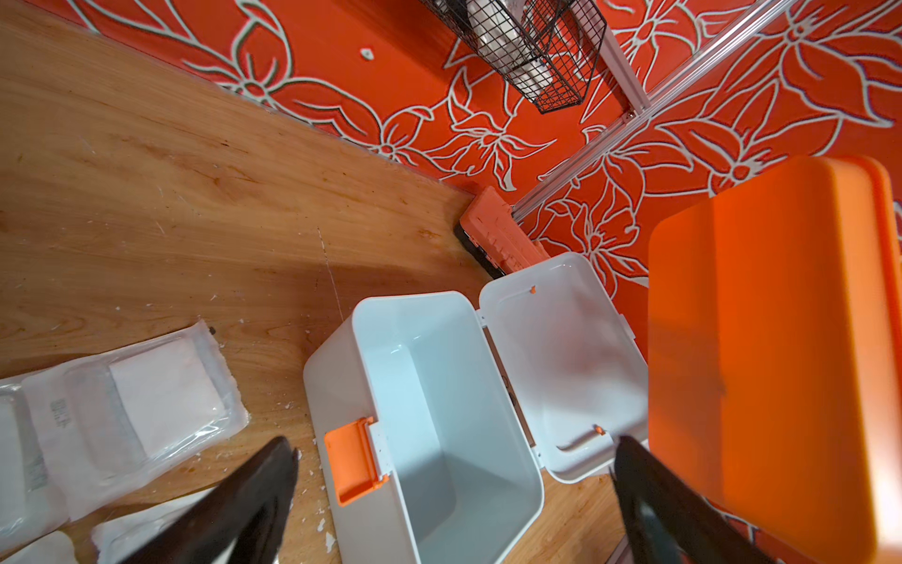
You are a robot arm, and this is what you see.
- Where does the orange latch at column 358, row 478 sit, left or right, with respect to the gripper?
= left
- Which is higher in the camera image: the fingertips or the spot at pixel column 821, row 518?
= the fingertips
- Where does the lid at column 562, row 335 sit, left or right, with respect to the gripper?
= right
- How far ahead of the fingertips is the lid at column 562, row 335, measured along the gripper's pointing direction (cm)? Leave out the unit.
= 25.4
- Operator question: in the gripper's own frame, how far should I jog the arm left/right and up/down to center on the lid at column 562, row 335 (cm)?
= right: 13.1, down: 15.3
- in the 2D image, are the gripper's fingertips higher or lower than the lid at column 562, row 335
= lower
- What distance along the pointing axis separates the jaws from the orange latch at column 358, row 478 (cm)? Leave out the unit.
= 7.5
